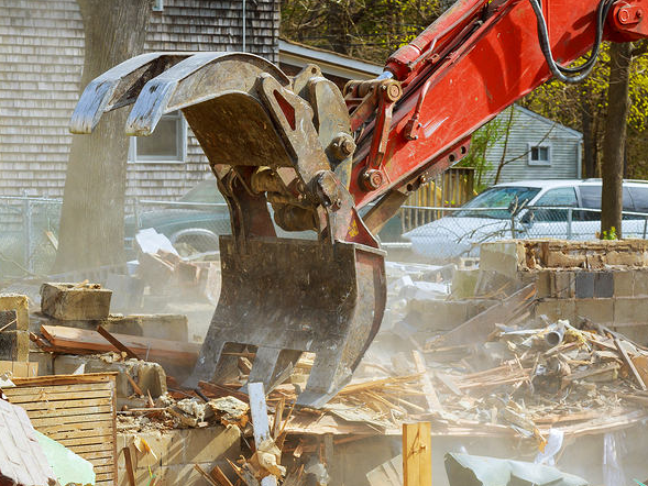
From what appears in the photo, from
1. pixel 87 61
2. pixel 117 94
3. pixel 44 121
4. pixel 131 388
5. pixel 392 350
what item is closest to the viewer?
pixel 117 94

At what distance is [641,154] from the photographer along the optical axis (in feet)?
224

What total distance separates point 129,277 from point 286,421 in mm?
9216

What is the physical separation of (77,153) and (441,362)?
7765mm

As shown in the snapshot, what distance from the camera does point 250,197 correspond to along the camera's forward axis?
1288cm

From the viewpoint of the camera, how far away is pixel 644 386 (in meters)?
15.3

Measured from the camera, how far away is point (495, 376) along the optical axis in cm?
1546

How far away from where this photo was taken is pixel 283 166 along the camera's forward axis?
1161cm

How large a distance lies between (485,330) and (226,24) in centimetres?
1820

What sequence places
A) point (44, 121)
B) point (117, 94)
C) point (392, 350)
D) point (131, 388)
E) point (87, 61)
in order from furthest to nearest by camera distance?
1. point (44, 121)
2. point (87, 61)
3. point (392, 350)
4. point (131, 388)
5. point (117, 94)

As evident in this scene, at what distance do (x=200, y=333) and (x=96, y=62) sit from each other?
625 cm

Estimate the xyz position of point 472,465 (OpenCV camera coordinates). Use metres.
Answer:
(0.97, 1.46, 11.69)

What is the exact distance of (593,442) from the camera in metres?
14.0

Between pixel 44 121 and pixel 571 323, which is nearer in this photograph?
pixel 571 323

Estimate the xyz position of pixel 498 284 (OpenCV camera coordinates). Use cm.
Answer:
(184, 43, 1881)

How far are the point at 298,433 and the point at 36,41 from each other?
70.5 ft

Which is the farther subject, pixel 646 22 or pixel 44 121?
pixel 44 121

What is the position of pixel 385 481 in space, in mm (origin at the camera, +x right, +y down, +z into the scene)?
(411, 1587, 11886)

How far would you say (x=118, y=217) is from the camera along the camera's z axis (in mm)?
23257

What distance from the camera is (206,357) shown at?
12786mm

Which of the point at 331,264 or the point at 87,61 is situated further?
the point at 87,61

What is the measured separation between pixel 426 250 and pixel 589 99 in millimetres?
27737

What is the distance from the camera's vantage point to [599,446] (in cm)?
1403
